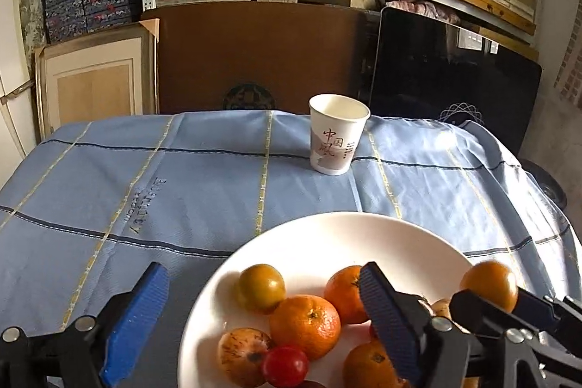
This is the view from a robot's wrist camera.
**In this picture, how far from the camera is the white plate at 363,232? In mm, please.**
246 mm

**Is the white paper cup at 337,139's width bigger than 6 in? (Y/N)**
N

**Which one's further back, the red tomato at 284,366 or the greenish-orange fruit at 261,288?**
The greenish-orange fruit

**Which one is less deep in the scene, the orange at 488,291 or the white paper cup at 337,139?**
The orange

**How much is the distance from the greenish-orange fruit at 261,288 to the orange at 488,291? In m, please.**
0.143 m

